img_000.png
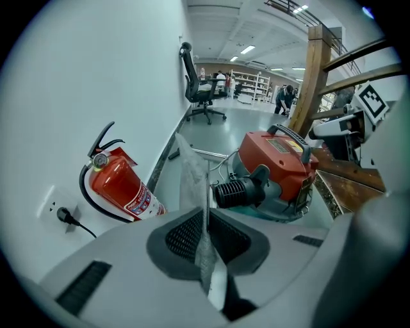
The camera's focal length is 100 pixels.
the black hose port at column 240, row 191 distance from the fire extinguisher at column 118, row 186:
0.29m
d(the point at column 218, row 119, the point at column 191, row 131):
0.66m
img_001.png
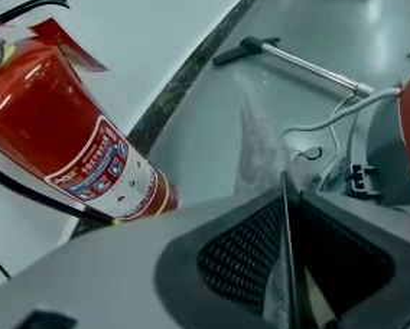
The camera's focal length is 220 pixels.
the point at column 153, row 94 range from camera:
0.56m
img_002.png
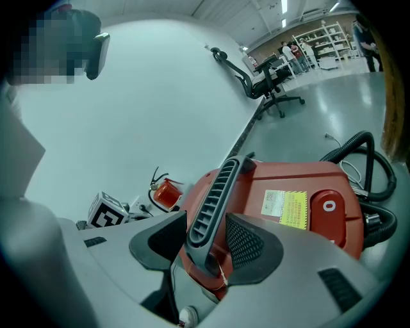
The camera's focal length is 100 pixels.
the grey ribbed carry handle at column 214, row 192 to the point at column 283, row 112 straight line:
1.34m
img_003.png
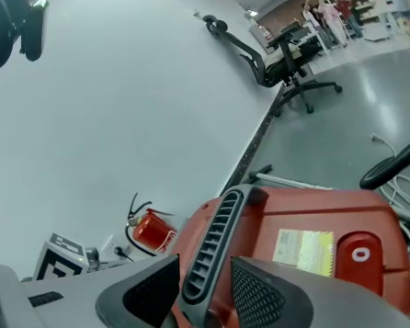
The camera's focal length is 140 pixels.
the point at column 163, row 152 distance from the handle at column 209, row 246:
0.63m
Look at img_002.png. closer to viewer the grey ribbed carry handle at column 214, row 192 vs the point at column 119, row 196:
the grey ribbed carry handle at column 214, row 192
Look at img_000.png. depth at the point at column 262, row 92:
4.34m
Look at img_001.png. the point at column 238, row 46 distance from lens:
0.69m
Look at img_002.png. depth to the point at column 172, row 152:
0.62m
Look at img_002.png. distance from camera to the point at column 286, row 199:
0.08m
